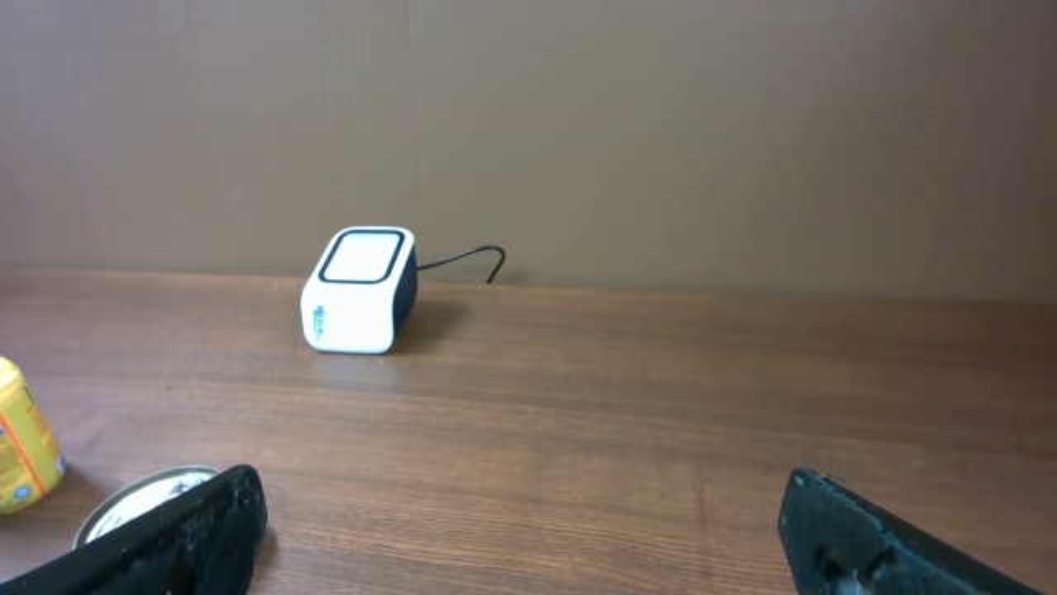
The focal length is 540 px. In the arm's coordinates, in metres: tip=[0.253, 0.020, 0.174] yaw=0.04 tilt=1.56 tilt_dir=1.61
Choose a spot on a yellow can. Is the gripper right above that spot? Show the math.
Yellow can: at (30, 455)
Spot straight below the gripper: below the image
Error right in the image ≈ -0.319 m
Error up in the image ≈ 0.189 m
Image right, in the arm's axes = (cos(yaw), sin(yaw)) = (cos(0.04), sin(0.04)) = (0.999, 0.040)
Image up, in the arm's axes = (-sin(yaw), cos(yaw)) = (-0.040, 0.999)
Move = error right × image right + error up × image up = -0.319 × (0.999, 0.040) + 0.189 × (-0.040, 0.999) = (-0.326, 0.176) m
Goal = tip + move = (0.253, 0.020) + (-0.326, 0.176) = (-0.073, 0.196) m
Length of the move = √((-0.326)² + 0.176²) = 0.370 m
Lined up (within 0.02 m)? 0.370 ≥ 0.02, so no
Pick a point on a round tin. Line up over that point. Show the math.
Round tin: at (162, 486)
Spot straight below the gripper: below the image
Error right in the image ≈ -0.216 m
Error up in the image ≈ 0.161 m
Image right, in the arm's axes = (cos(yaw), sin(yaw)) = (cos(0.04), sin(0.04)) = (0.999, 0.040)
Image up, in the arm's axes = (-sin(yaw), cos(yaw)) = (-0.040, 0.999)
Move = error right × image right + error up × image up = -0.216 × (0.999, 0.040) + 0.161 × (-0.040, 0.999) = (-0.222, 0.152) m
Goal = tip + move = (0.253, 0.020) + (-0.222, 0.152) = (0.031, 0.172) m
Length of the move = √((-0.222)² + 0.152²) = 0.269 m
Lined up to begin with (within 0.02 m)? 0.269 ≥ 0.02, so no
